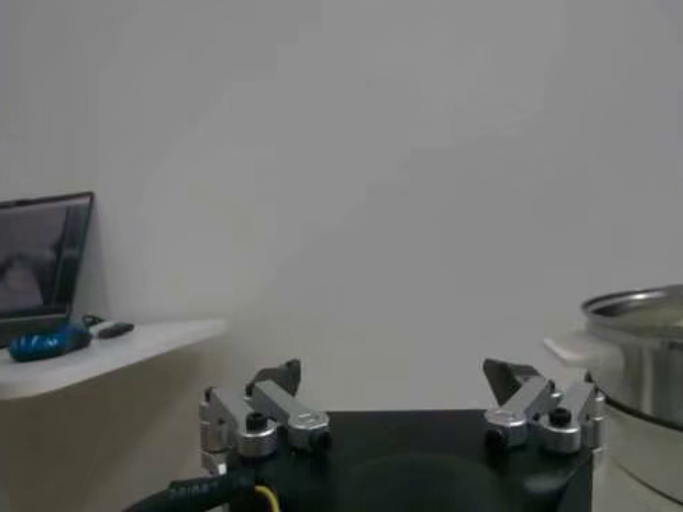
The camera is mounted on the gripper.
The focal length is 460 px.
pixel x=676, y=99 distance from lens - 60.3 centimetres
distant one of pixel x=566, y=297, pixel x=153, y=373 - pixel x=153, y=373
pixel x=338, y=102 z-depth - 70.3 centimetres
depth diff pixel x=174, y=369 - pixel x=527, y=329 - 11.6 centimetres
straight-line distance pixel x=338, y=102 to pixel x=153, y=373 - 53.3 centimetres
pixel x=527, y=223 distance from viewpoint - 64.7 centimetres
